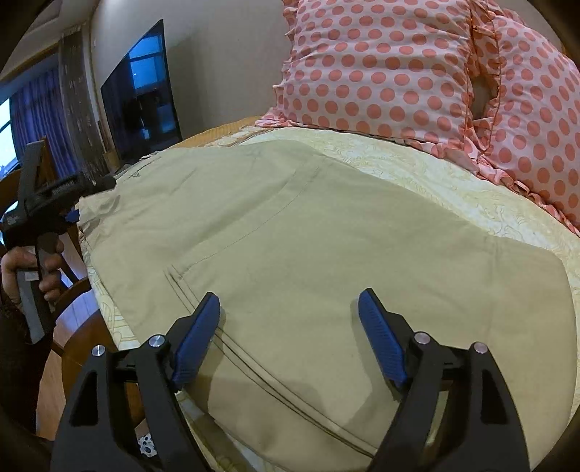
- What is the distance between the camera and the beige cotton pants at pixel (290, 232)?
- 0.167m
